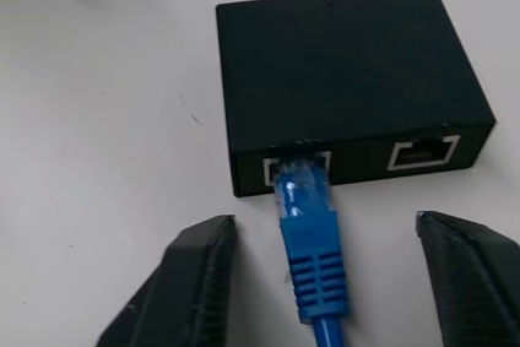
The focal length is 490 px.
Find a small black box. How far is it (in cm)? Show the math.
Pixel: (359, 79)
Edges: (224, 101), (474, 72)
Size in pixels = √((474 - 224)² + (101 - 72)²) = 252 px
Actual size ≈ 5.3 cm
Depth = focal length · actual size / size in pixels = 490 · 5.3 / 252 = 10.3 cm
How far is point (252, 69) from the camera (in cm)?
10.4
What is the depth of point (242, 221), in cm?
10.6
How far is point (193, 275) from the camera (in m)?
0.071
